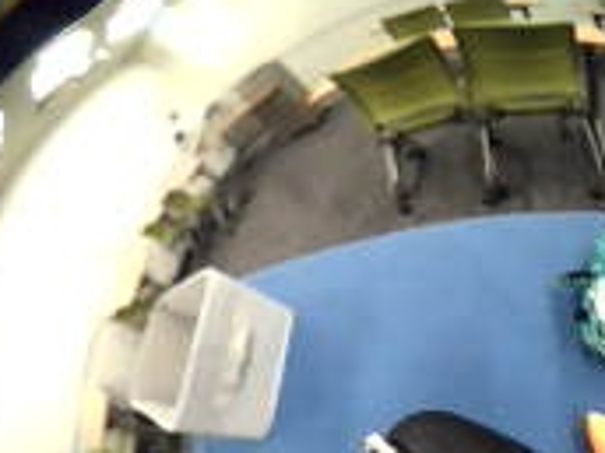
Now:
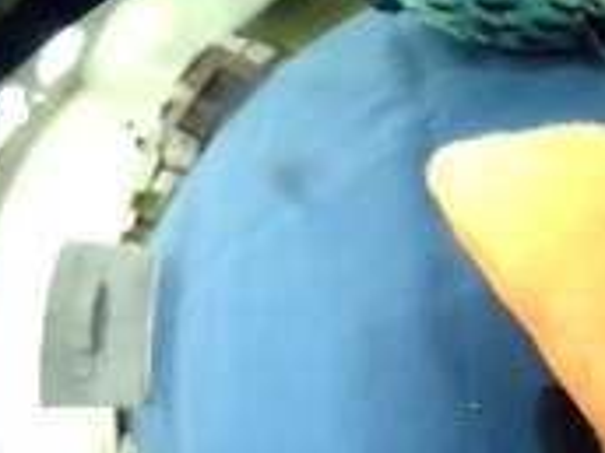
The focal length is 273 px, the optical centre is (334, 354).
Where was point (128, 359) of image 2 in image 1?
[261, 400]
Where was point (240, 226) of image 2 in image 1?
[437, 358]
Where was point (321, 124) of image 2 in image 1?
[503, 328]
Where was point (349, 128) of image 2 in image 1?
[521, 343]
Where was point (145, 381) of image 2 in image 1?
[270, 418]
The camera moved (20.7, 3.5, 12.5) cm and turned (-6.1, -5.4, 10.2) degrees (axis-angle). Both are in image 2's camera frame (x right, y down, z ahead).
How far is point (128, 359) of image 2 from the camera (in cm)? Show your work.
In image 1: (261, 400)
Lens distortion: too large to triangulate
Estimated depth ~ 30.3 cm
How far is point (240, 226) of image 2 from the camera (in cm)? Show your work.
In image 1: (437, 358)
Lens distortion: too large to triangulate
Estimated depth ~ 16.7 cm
